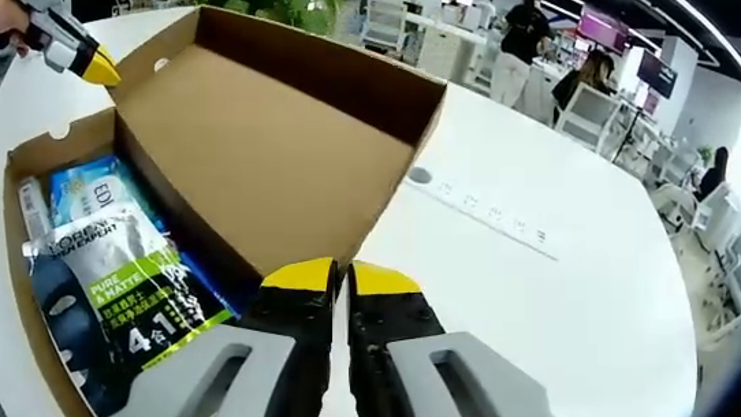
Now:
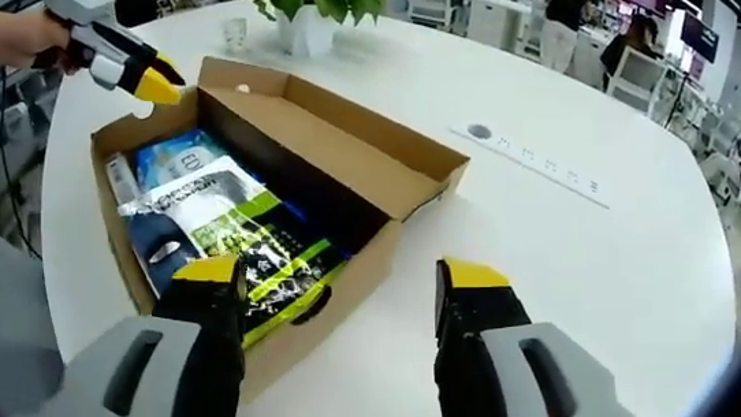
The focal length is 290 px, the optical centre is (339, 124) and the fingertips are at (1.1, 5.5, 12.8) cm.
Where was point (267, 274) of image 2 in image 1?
[160, 347]
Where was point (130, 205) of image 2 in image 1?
[34, 244]
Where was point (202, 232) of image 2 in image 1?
[98, 288]
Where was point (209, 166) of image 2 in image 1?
[116, 205]
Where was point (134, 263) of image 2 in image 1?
[35, 312]
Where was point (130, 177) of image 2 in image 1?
[41, 206]
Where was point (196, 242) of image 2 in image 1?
[91, 299]
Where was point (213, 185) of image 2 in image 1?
[114, 231]
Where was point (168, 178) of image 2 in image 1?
[79, 211]
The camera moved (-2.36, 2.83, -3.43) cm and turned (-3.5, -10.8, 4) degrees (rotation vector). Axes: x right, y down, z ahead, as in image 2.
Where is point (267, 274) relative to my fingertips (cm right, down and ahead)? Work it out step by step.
Match in image 1: (160, 347)
Lens distortion: too large to triangulate
Depth ≈ 15.8 cm
Right of the camera ≈ -4.4 cm
Down from the camera ≈ 9.2 cm
From the fingertips = (right, down, depth) - fingertips = (-4.4, 9.2, 15.8) - (1.1, 5.5, 12.8) = (-5.5, 3.7, 3.0) cm
Between the fingers? no
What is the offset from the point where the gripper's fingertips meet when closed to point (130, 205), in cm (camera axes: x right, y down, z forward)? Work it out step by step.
Match in image 1: (34, 244)
Lens distortion: too large to triangulate
Depth ≈ 18.4 cm
Right of the camera ≈ -17.0 cm
Down from the camera ≈ 6.6 cm
From the fingertips = (right, down, depth) - fingertips = (-17.0, 6.6, 18.4) - (1.1, 5.5, 12.8) = (-18.1, 1.1, 5.6) cm
Between the fingers? no
